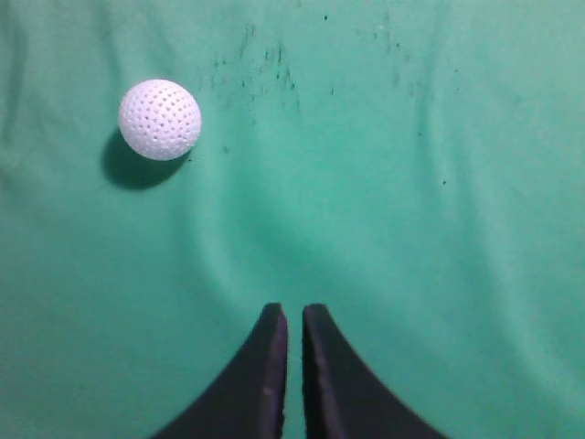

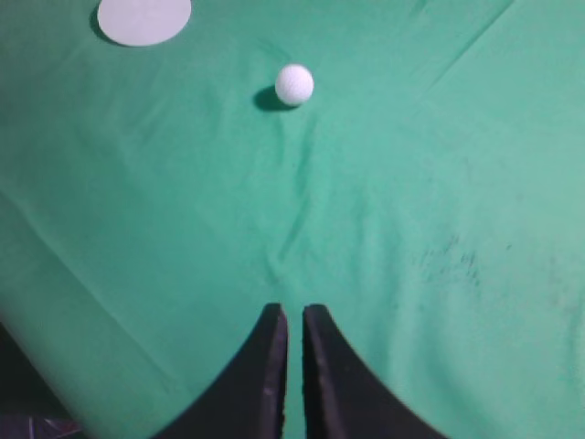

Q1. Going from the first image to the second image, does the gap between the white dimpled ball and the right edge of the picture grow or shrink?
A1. shrink

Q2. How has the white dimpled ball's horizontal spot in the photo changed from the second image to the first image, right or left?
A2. left

